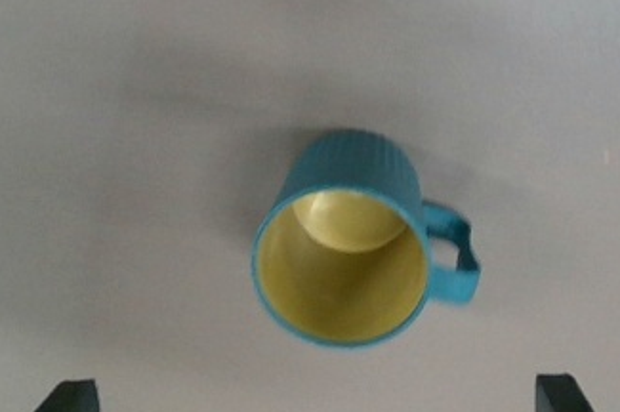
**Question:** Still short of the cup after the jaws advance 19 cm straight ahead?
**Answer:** Yes.

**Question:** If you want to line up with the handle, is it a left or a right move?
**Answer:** Right.

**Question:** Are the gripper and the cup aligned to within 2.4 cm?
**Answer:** No.

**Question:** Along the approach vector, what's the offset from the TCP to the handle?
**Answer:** About 18.0 cm.

